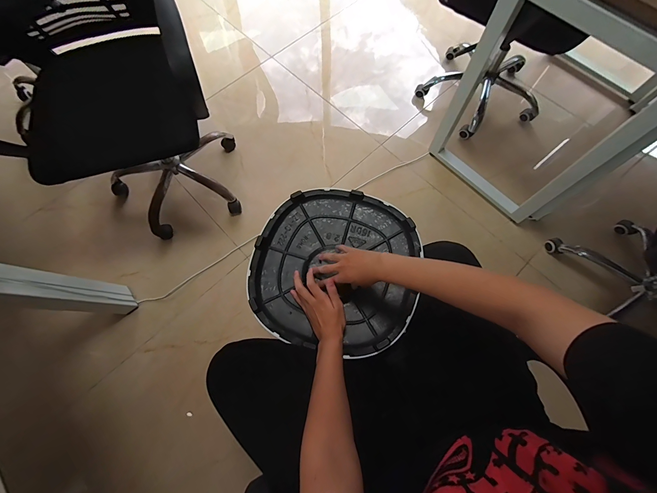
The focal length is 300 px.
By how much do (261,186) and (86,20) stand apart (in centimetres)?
75.9

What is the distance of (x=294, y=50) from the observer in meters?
2.29

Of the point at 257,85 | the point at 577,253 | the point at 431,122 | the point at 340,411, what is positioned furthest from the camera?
the point at 431,122

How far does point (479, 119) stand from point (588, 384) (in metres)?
1.42

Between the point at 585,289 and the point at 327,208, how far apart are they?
1141mm

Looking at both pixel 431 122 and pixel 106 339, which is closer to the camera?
pixel 106 339

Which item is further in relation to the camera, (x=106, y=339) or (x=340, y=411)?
(x=106, y=339)

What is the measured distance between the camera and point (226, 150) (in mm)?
1414

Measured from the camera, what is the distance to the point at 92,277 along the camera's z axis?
1210 mm

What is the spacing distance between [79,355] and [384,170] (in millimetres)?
1447

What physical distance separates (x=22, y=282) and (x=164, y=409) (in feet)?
1.92

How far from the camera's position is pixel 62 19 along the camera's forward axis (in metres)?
0.83

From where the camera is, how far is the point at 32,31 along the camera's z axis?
2.875 ft

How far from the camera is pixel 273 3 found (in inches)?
85.64

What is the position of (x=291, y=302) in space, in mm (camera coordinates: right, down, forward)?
(-86, 130, 692)

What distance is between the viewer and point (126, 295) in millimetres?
1153

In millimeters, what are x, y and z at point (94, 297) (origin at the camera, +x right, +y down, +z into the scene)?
(-804, 176, 1023)

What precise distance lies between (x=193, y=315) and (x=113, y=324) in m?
0.29

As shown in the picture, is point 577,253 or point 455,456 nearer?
point 455,456

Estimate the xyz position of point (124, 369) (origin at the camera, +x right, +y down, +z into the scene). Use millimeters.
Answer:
(-760, 457, 1109)

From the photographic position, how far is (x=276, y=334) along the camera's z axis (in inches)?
25.45

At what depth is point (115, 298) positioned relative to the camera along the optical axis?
1.09 m

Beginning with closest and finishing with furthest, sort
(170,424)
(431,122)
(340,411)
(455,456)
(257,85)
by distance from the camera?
1. (455,456)
2. (340,411)
3. (170,424)
4. (257,85)
5. (431,122)
